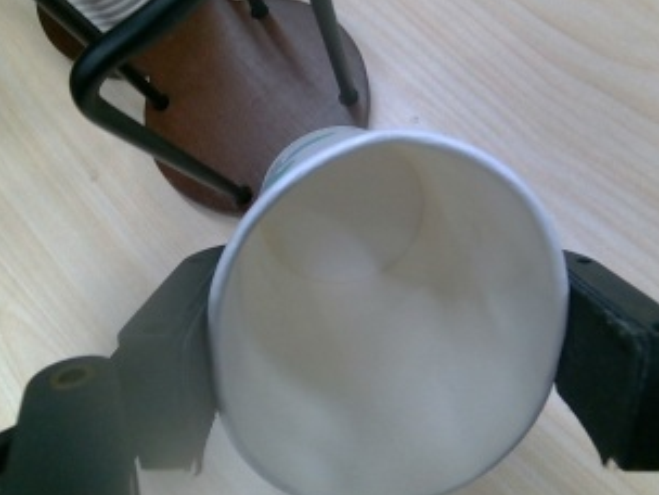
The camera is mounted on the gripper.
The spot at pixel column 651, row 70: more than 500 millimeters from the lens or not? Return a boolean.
false
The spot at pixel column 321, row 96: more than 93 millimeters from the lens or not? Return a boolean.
true
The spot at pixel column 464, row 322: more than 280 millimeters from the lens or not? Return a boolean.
false
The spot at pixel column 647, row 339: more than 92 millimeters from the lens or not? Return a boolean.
false
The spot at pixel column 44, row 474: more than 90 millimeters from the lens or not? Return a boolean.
false
